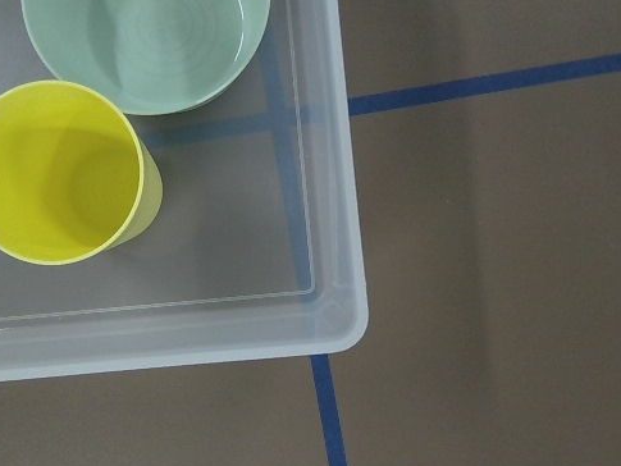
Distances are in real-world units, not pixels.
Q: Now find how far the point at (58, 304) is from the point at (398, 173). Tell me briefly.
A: I get 7.9 inches.
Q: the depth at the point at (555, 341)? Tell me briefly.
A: I'd estimate 13.1 inches.
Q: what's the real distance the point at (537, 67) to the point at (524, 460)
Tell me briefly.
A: 8.6 inches
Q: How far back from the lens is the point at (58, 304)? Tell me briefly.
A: Looks like 12.7 inches.
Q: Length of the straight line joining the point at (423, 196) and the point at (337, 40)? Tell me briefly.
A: Around 4.8 inches.
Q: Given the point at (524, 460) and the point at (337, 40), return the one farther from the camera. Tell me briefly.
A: The point at (524, 460) is more distant.
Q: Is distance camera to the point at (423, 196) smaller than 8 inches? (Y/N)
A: N.
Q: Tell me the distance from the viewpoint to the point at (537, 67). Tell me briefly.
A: Its depth is about 13.2 inches.
